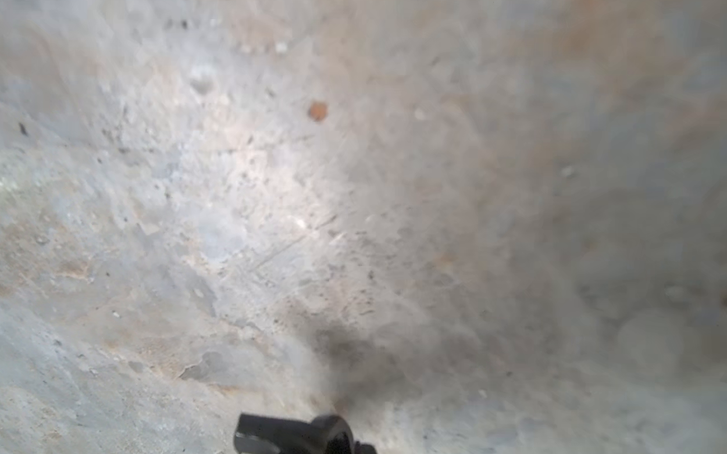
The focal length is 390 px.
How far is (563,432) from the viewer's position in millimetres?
101

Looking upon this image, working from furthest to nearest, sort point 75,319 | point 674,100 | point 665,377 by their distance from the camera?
point 75,319 > point 665,377 > point 674,100

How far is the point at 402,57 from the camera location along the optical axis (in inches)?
2.78

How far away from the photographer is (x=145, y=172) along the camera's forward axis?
0.087m

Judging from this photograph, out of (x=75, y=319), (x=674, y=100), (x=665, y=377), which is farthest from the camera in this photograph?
(x=75, y=319)

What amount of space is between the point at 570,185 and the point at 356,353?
0.060 metres

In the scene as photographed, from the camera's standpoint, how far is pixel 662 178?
73mm

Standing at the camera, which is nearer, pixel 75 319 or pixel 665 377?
pixel 665 377

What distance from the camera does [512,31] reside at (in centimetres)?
6.7

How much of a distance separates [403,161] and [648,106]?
4.0 centimetres

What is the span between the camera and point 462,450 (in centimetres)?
10.9

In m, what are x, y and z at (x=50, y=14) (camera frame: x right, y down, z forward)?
(-0.063, -0.040, 0.075)

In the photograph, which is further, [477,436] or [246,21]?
[477,436]

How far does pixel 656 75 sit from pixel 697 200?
2.3cm

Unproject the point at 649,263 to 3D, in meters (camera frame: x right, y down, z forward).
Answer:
(0.054, 0.007, 0.080)

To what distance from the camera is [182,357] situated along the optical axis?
0.363 ft

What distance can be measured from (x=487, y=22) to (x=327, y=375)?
84 millimetres

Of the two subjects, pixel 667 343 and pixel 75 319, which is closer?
pixel 667 343

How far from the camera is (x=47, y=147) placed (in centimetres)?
8.8

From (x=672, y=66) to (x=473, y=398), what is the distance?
0.075 m

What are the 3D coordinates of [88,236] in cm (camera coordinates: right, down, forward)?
(-7.3, 0.2, 9.7)

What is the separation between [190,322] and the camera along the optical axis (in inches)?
4.11

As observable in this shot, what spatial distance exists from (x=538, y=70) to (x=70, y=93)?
0.094 meters
